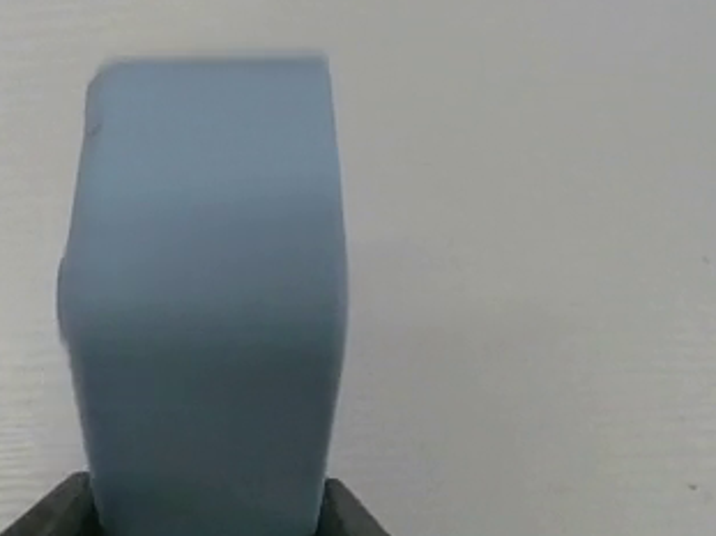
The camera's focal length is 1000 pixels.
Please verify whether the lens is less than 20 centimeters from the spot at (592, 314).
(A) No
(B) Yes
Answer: A
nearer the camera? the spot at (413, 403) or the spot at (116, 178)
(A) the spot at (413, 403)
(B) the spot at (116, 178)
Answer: B
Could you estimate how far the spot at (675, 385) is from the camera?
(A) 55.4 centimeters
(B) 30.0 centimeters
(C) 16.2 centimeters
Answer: B
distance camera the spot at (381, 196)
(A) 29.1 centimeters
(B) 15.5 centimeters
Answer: A
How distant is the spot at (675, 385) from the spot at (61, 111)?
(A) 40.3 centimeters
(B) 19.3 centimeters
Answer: B
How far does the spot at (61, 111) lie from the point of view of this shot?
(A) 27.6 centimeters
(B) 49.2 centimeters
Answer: A
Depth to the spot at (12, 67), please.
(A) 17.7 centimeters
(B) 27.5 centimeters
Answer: B
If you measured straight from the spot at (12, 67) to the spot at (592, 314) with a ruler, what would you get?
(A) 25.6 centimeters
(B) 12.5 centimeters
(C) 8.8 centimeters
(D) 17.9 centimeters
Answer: D
